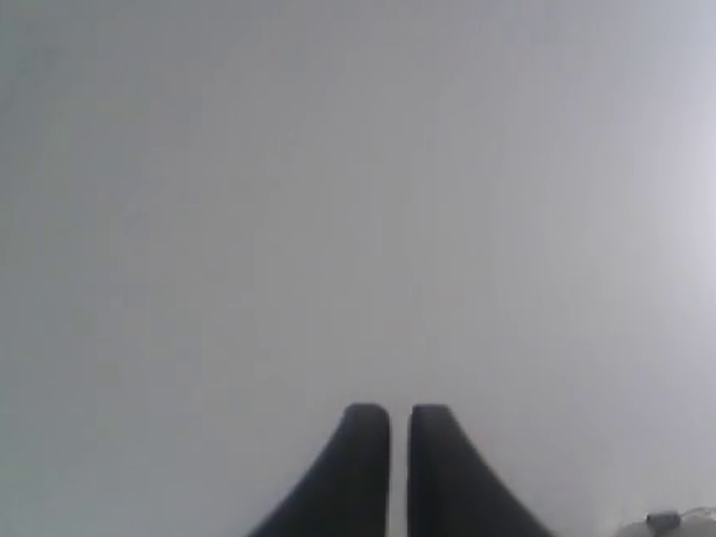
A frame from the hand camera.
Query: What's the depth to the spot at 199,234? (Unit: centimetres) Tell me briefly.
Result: Roughly 80.0 centimetres from the viewpoint.
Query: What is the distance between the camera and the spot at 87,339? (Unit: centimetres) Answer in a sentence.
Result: It's about 73.7 centimetres away.
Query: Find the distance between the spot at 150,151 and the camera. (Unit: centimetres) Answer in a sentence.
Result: It's about 78.9 centimetres away.
